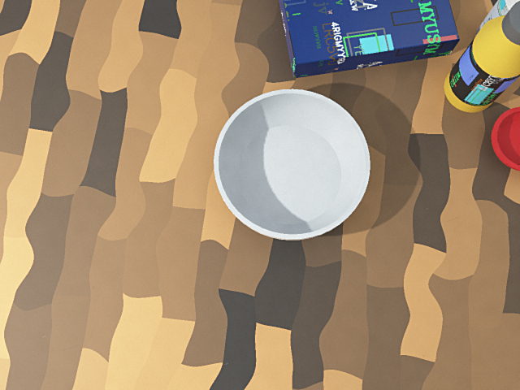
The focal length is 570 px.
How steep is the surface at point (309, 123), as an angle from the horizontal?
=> approx. 50°
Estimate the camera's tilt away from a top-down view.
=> approx. 14°
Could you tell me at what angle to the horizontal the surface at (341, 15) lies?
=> approx. 0°
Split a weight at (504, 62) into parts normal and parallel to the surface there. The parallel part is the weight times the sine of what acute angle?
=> approx. 66°
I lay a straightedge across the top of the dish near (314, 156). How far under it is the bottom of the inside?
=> approx. 0.036 m
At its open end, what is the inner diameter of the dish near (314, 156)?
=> approx. 0.120 m
